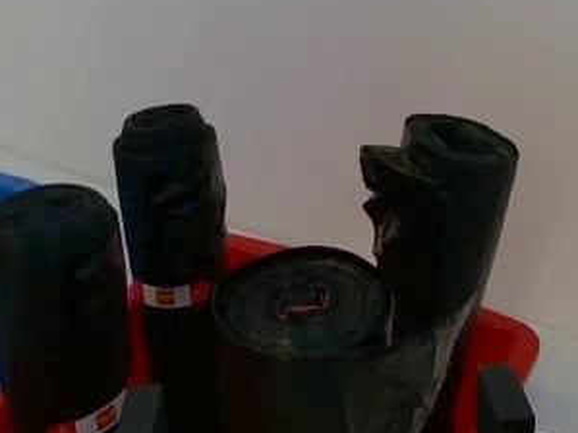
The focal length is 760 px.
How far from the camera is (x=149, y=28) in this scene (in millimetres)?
502

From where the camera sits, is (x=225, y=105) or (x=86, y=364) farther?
(x=225, y=105)

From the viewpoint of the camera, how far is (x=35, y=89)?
1.960 ft

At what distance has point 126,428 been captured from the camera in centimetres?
16.0

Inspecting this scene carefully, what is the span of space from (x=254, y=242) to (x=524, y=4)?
0.591ft

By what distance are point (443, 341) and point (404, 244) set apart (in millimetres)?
92

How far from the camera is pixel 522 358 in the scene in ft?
1.022

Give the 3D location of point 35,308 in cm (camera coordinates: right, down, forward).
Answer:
(-7.4, 2.7, 22.8)

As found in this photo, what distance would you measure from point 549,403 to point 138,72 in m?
0.337

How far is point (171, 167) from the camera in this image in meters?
0.290

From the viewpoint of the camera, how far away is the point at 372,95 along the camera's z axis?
43.5 centimetres

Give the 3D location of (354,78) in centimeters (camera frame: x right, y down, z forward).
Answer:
(3.8, -8.0, 43.7)

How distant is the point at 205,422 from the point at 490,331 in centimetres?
13.4

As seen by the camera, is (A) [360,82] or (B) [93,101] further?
(B) [93,101]

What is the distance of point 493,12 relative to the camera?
37.4 centimetres

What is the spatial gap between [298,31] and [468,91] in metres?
0.107

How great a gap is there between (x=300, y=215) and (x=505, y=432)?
362 millimetres

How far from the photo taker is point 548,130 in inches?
15.32

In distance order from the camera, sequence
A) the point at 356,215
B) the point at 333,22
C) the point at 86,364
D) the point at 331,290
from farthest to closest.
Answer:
the point at 356,215
the point at 333,22
the point at 86,364
the point at 331,290

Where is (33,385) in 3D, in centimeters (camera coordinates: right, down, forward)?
(-8.0, 5.3, 24.4)

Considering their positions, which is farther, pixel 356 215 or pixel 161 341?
pixel 356 215

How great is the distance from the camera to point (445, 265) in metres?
0.273

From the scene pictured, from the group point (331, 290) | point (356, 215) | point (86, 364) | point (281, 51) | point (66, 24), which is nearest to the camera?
point (331, 290)
